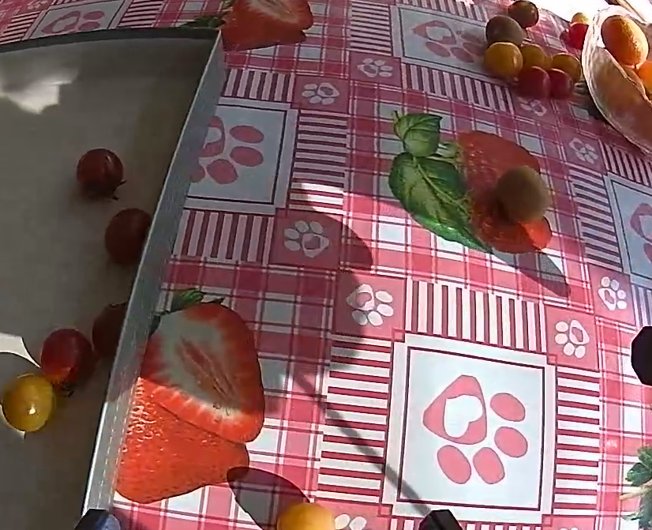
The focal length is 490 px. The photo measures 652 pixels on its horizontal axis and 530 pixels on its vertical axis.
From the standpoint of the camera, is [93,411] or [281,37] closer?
[93,411]

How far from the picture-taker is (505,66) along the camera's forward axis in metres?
0.28

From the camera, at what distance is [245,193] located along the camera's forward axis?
0.23 metres

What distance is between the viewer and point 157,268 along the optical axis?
0.19m

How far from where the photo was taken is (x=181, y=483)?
0.17m

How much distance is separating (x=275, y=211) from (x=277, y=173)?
0.02 metres

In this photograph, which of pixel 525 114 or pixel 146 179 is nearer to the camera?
pixel 146 179

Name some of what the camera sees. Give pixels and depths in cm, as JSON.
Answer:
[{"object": "grey tray", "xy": [150, 242], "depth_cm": 17.5}, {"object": "yellow tomato", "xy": [304, 528], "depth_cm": 15.0}]

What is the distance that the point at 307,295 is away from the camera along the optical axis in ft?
0.68

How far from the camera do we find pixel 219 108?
9.87 inches

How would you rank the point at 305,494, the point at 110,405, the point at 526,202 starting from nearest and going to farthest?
the point at 110,405 < the point at 305,494 < the point at 526,202

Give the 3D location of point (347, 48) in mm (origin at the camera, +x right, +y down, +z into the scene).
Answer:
(16, -136, 284)

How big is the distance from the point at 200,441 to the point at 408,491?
8.5 centimetres

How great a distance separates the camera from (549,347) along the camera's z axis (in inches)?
8.19

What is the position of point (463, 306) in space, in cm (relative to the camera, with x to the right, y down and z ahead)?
(6.1, 1.6, 21.2)

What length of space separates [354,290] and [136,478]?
0.12 meters

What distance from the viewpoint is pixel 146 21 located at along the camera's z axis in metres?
0.29

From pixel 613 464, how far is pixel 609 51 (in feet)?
0.89
